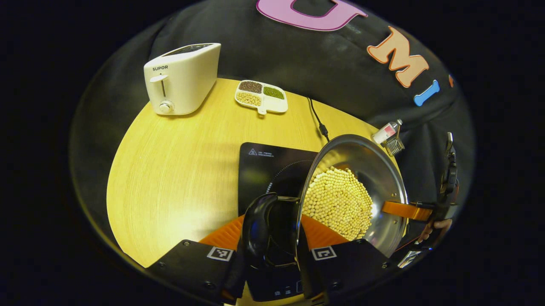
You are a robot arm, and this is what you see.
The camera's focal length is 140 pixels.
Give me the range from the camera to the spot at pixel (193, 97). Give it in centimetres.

20.6

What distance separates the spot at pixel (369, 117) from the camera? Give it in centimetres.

53.7

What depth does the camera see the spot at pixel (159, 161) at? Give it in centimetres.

18.1

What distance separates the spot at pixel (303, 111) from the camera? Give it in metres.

0.408

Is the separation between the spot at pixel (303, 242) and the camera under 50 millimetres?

No

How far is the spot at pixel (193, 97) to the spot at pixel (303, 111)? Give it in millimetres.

324

